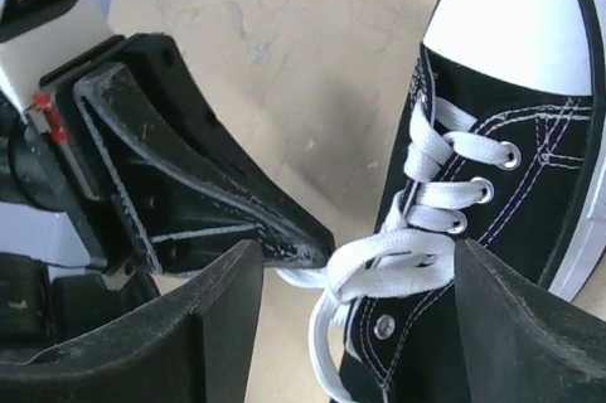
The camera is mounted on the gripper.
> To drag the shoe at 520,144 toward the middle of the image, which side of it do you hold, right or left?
left
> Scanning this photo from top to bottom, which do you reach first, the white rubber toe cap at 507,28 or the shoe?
the white rubber toe cap
